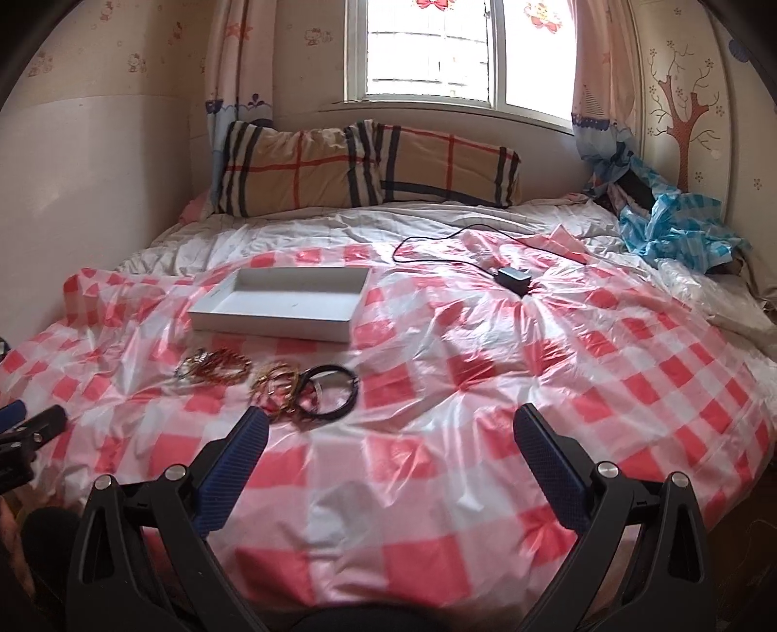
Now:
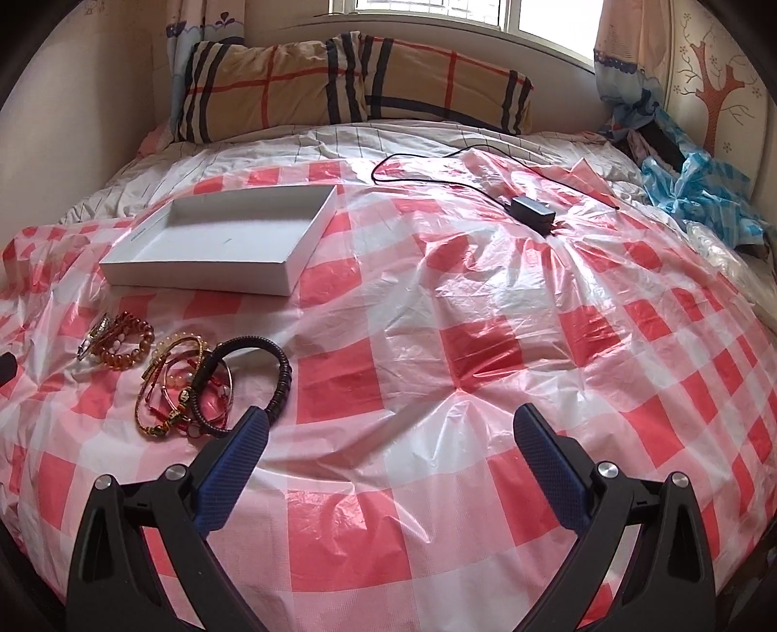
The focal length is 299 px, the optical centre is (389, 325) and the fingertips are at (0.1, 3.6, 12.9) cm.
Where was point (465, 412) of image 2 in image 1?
[462, 400]
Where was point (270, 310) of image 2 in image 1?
[339, 351]
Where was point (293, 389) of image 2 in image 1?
[360, 392]
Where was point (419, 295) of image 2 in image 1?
[432, 339]
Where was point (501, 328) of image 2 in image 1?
[483, 356]
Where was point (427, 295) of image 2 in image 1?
[437, 339]
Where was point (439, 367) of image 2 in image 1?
[446, 378]
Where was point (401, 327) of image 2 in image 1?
[423, 356]
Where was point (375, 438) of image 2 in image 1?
[411, 412]
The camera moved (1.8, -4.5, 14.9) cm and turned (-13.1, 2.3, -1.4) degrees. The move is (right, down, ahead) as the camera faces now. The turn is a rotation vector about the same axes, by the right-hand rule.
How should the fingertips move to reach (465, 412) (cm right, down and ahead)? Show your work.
Same point in image 1: (462, 400)
Lens distortion: small
Corrected for the turn = (462, 400) rotated by (13.1, -2.3, 1.4) degrees = (446, 331)
Parallax in y = 331 - 412 = -81 px
Pixels from centre = 331 - 325 = 6 px
Depth = (focal length * move down - pixels from centre * move ahead) / parallax = (299 * (-4.5) - 6 * 14.9) / (-81) = (-1345.5 - 89.4) / (-81) = -1434.9 / (-81) = 17.7 cm
Right of the camera: about 4.7 cm
Down from the camera: about 5.5 cm
From the fingertips = (right, down, depth) - fingertips = (4.7, 5.5, 17.7) - (0.1, 3.6, 12.9) = (4.6, 1.9, 4.8) cm
Between the fingers? no
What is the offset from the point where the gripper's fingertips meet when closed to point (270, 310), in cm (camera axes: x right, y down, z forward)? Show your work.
Same point in image 1: (339, 351)
Lens distortion: too large to triangulate
Estimated depth: about 24.3 cm
Right of the camera: about -10.2 cm
Down from the camera: about -1.3 cm
From the fingertips = (right, down, depth) - fingertips = (-10.2, -1.3, 24.3) - (0.1, 3.6, 12.9) = (-10.3, -4.9, 11.4) cm
Between the fingers? no
